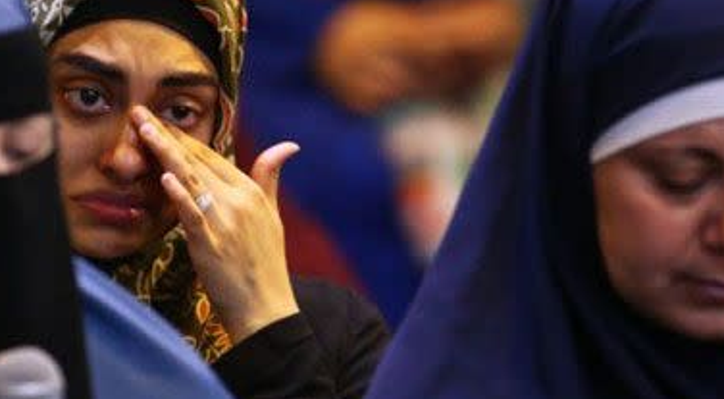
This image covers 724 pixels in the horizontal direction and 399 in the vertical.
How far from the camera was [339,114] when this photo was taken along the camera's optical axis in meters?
14.0

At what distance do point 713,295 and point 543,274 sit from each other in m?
0.21

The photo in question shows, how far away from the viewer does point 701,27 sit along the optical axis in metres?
7.53

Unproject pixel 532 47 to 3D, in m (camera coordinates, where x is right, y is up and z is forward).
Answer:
(0.21, 0.18, 7.75)

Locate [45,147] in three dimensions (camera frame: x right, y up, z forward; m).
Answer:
(-0.35, 0.06, 7.13)

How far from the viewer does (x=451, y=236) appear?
7.72 meters

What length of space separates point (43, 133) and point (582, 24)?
32.9 inches

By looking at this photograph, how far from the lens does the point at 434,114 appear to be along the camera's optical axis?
14088 mm

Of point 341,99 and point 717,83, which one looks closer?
point 717,83

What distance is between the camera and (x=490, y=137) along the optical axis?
7.79 meters

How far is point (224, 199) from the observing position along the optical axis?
28.4 feet

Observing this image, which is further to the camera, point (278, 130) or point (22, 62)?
point (278, 130)

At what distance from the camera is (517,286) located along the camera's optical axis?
7684mm

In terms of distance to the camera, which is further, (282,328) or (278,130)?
(278,130)

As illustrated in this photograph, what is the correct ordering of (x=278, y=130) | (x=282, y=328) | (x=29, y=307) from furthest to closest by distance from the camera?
(x=278, y=130), (x=282, y=328), (x=29, y=307)

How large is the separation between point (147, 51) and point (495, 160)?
0.97m

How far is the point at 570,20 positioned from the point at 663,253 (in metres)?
0.37

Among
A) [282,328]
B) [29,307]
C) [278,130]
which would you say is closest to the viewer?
[29,307]

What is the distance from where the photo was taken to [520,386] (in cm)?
758

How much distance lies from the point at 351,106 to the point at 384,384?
6.39m

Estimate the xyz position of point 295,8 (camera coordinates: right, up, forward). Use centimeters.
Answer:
(-14, 41, 1389)

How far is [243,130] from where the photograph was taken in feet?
45.5

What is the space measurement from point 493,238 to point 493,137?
0.14 m
